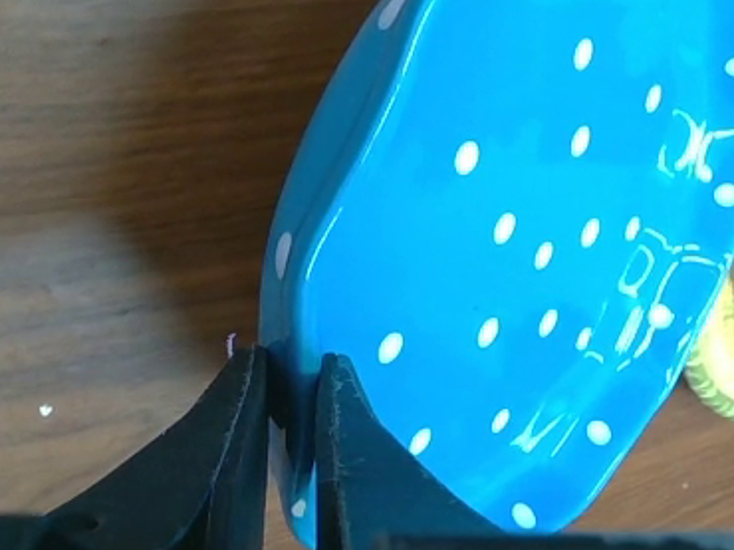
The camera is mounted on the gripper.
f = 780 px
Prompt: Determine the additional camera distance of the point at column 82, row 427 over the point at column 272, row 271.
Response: 9.4 centimeters

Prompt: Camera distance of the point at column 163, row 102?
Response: 21.4 centimeters

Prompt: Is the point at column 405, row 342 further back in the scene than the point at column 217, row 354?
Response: No

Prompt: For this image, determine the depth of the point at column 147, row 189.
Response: 22.0 centimeters

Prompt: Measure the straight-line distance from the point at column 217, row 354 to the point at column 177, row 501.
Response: 17.2 centimeters

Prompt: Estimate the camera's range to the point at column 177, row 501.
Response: 7.8 centimeters

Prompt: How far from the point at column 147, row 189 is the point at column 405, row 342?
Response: 9.0 centimeters

